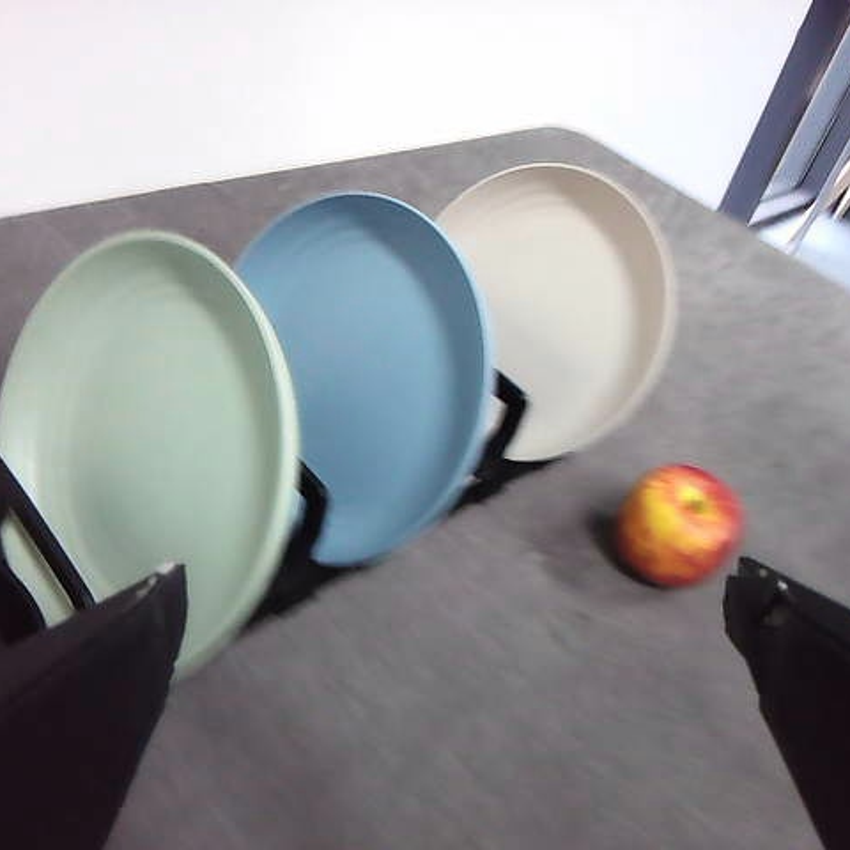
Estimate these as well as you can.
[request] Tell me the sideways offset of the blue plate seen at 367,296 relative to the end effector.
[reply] left 5.3 cm
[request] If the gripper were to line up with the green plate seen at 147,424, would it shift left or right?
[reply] left
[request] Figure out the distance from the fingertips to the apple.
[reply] 36.8 cm
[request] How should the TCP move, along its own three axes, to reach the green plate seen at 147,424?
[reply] left 15.4 cm, down 6.6 cm, forward 25.7 cm
